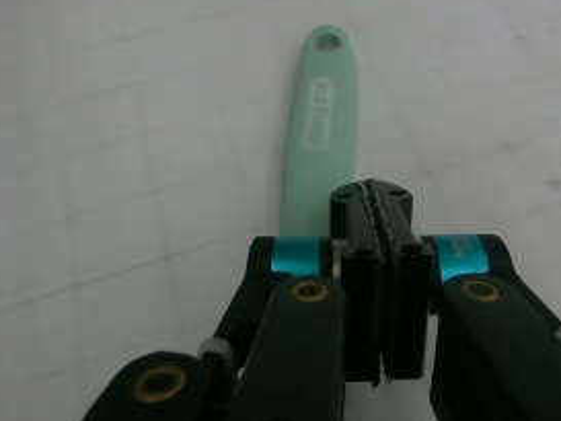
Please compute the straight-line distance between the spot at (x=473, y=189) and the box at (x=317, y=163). Not in view
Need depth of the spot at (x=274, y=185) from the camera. 122mm
